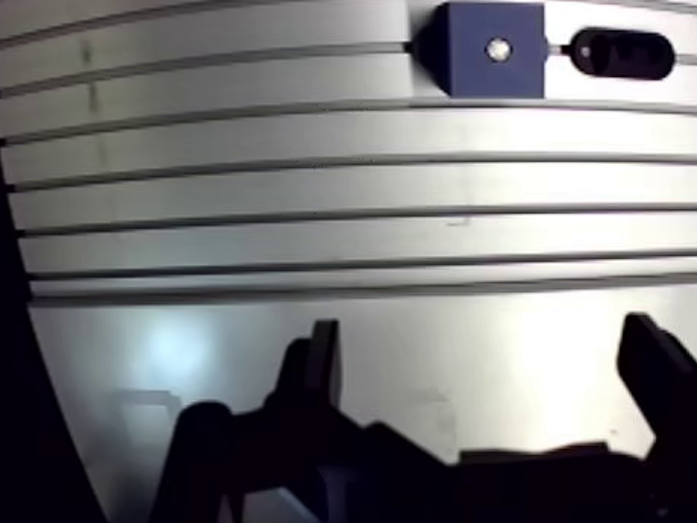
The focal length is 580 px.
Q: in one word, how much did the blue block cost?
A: unknown
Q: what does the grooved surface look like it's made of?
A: silvery metal, maybe aluminum
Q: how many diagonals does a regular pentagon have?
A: a regular pentagon has five diagonals.
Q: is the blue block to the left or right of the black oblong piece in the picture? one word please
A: left
Q: What's the camera's distance to the desk located at column 346, row 185? Round it. Answer in a sentence.
A: The desk located at column 346, row 185 has a depth from the camera of 0.52 m.
